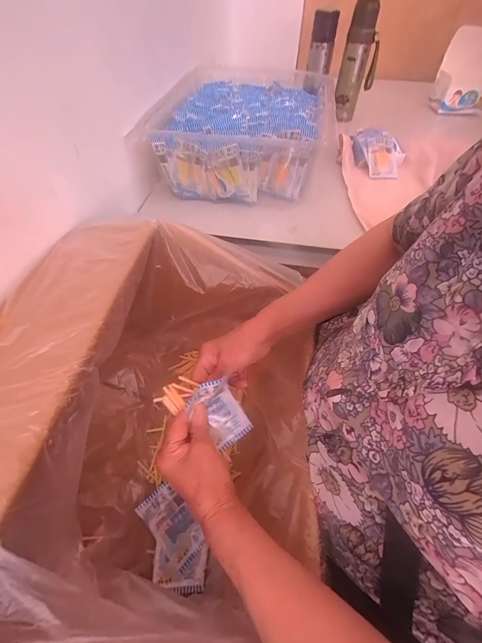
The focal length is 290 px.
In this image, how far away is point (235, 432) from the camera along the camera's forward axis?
1.225 ft

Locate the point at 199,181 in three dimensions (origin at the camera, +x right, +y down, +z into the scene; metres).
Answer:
(-0.081, -0.273, 0.569)

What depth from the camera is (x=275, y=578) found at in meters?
0.233

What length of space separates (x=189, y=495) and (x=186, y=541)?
0.621ft

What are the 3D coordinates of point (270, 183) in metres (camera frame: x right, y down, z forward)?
(0.061, -0.287, 0.607)

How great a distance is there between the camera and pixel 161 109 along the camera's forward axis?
23.29 inches

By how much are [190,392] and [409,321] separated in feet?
0.840

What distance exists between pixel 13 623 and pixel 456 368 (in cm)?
30.6

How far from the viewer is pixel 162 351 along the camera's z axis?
564 mm

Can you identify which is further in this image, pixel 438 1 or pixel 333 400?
pixel 438 1

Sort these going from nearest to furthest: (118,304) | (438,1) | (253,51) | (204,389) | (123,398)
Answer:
(118,304)
(204,389)
(123,398)
(438,1)
(253,51)

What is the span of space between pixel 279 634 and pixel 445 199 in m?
0.366

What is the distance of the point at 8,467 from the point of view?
0.643 ft

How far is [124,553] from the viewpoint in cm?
40.1

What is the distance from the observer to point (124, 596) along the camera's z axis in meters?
0.258

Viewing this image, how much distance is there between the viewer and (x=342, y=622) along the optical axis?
20.7 cm

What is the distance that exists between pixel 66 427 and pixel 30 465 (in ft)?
0.111

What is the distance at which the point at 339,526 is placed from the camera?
0.271 meters

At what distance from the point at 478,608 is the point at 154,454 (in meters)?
0.425

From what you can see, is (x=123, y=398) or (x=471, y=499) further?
(x=123, y=398)

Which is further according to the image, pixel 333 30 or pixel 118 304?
pixel 333 30

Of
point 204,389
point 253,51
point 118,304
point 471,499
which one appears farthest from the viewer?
point 253,51

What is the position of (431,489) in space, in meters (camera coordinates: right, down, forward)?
(0.115, 0.102, 0.177)
